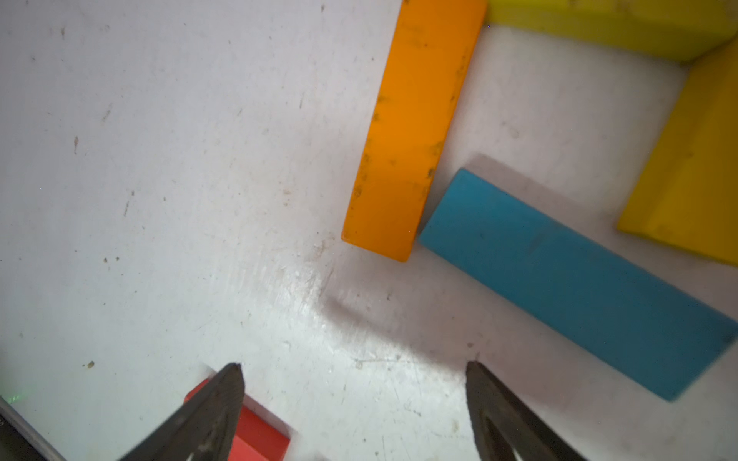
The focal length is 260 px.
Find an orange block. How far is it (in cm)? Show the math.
Pixel: (439, 26)
Edge pixels: (374, 109), (447, 132)
Size in the image = sqrt((447 - 374)**2 + (132 - 109)**2) = 77 px
Real size ~ 2.8 cm
Depth = focal length * real size / size in the image = 260 * 2.8 / 77 = 9.5 cm
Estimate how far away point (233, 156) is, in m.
0.132
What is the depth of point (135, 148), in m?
0.151
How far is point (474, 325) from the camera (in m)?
0.110
